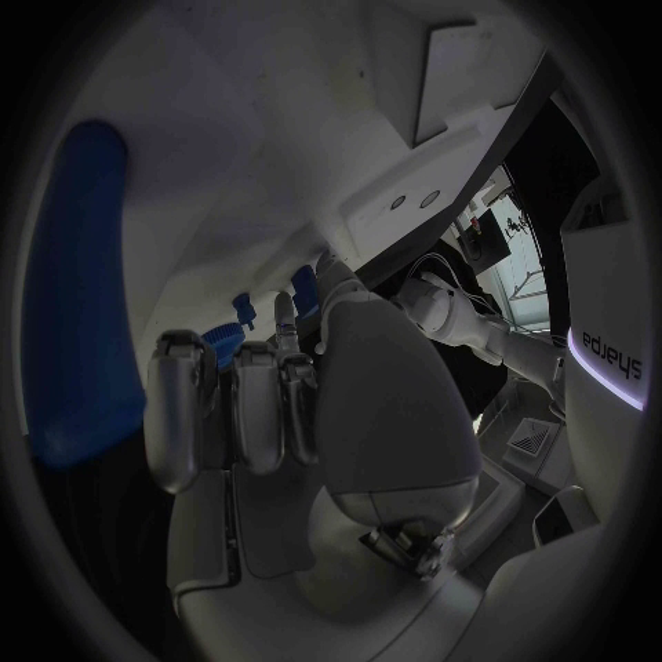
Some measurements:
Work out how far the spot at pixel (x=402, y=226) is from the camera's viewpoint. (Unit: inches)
7.3
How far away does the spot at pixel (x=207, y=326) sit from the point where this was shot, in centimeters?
13.2
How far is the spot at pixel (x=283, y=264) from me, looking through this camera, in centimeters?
11.3
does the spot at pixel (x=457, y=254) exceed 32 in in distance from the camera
yes
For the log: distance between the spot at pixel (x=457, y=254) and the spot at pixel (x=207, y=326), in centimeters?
170.0
